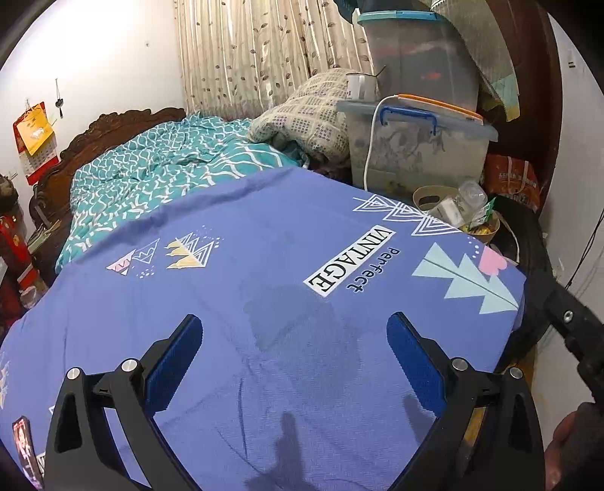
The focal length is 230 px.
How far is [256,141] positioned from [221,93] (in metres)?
1.242

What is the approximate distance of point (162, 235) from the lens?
45.2cm

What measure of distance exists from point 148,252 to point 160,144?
162.4 centimetres

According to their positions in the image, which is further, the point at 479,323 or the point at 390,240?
the point at 390,240

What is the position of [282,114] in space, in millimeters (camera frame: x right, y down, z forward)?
(-46, -469, 679)

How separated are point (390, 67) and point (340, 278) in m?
0.612

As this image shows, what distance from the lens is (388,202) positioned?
418 mm

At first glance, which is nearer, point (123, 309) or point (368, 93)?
point (123, 309)

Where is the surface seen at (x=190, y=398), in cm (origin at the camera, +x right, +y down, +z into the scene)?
(-10.2, 13.9, 17.5)

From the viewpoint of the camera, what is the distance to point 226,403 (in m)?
0.171

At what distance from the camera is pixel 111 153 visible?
53.27 inches

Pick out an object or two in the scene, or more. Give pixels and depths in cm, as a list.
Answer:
- bin (422, 196): 49.2 cm
- purple printed cloth (234, 302): 27.2 cm

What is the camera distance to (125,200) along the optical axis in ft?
2.569

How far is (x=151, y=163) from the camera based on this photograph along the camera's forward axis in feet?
3.625

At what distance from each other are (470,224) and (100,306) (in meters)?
0.707

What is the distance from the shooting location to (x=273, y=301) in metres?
0.265

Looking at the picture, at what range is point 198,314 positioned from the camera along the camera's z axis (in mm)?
261

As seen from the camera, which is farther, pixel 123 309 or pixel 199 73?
pixel 199 73
